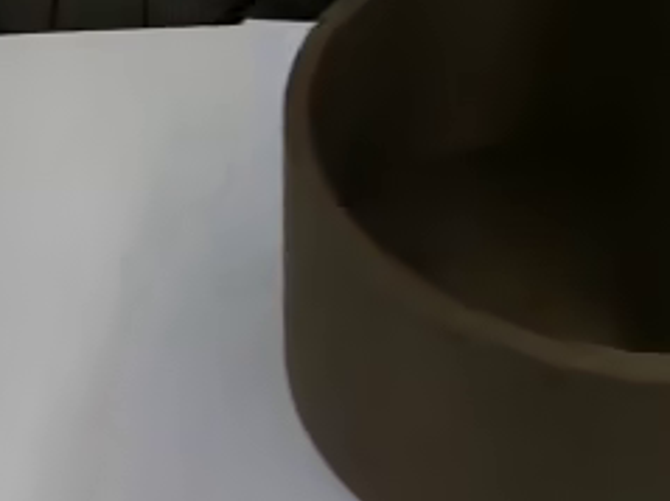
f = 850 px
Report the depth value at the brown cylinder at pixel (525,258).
Maybe 375 mm.

